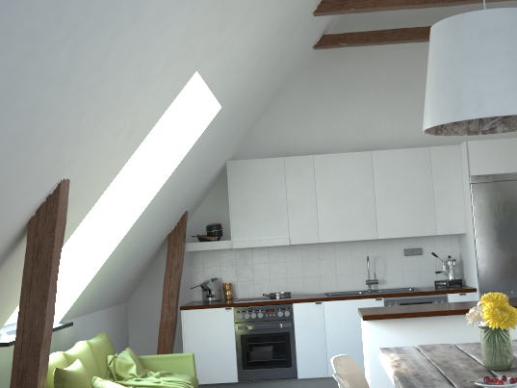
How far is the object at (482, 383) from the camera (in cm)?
362.6
